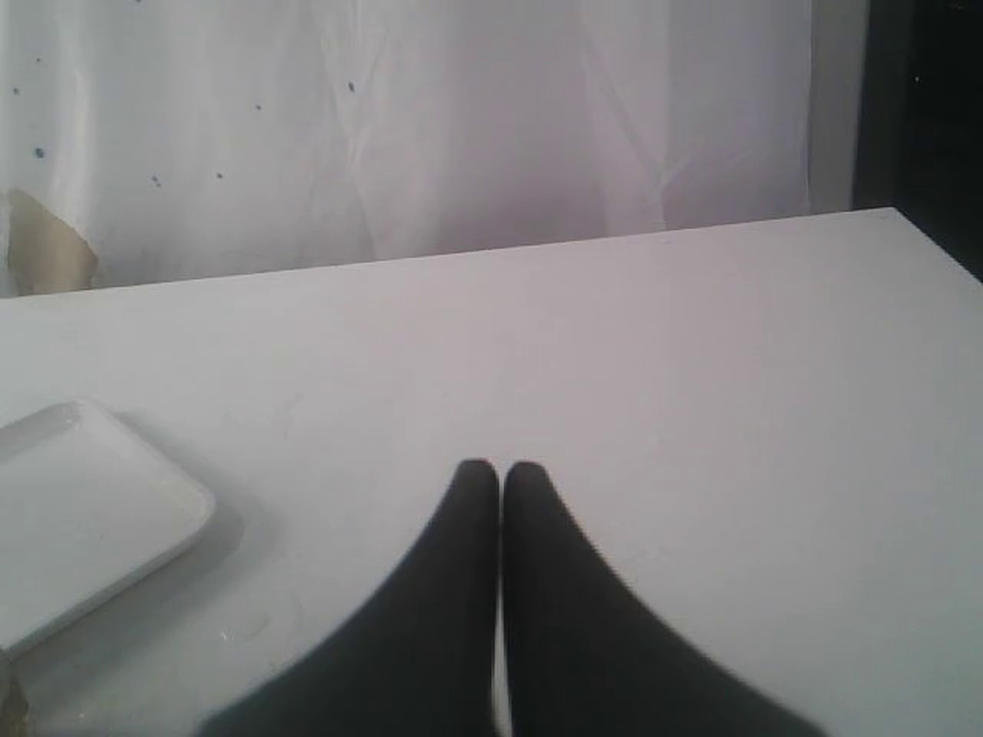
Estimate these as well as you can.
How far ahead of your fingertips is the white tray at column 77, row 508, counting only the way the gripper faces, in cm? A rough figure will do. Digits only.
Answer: 30
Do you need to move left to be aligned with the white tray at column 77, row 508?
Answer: yes
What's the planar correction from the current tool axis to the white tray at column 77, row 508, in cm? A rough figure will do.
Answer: left: 25; down: 18
